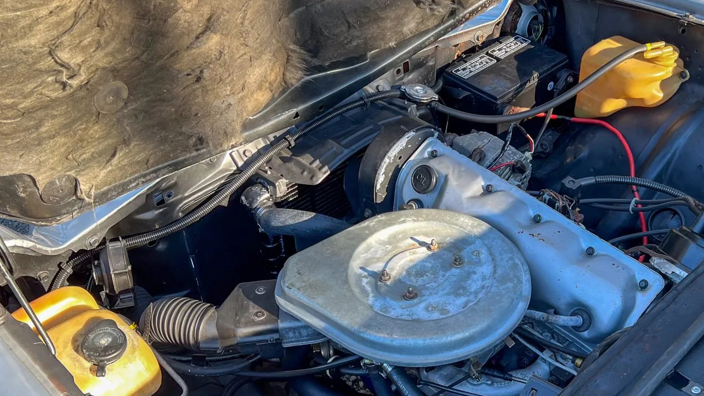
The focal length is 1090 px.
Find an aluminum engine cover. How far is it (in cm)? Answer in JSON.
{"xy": [538, 241], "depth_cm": 167.5}
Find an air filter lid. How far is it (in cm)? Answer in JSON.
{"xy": [410, 287], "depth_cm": 157.8}
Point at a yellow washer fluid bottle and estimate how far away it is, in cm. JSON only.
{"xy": [97, 349], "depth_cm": 151.6}
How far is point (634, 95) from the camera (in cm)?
212.2
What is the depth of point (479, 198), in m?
1.75
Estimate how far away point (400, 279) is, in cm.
159.4
